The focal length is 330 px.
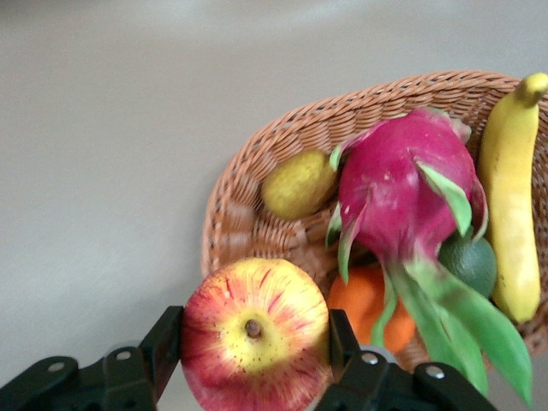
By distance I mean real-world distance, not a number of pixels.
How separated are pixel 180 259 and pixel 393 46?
0.30 metres

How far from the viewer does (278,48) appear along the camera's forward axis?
13.02 inches

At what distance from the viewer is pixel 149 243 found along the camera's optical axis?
12.50 inches

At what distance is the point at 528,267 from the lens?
0.847 feet

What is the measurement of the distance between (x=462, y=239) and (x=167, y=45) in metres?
0.32

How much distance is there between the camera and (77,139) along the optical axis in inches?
12.60

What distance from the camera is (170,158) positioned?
1.055ft

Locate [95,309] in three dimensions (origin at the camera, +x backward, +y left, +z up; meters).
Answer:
(-0.313, 0.172, -0.095)

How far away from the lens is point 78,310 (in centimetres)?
31.3

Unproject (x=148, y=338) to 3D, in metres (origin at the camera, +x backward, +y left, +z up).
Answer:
(-0.125, 0.049, -0.049)

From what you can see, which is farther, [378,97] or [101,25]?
[101,25]

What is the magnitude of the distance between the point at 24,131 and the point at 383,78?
35.7 cm

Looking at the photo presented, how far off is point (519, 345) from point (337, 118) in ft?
0.63

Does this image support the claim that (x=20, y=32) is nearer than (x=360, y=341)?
No

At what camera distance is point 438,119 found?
0.24 m

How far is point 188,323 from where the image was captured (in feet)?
0.46

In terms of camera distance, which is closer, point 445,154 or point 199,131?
point 445,154

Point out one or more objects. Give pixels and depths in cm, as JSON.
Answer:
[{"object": "red-and-yellow apple", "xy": [253, 336], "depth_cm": 13.5}]
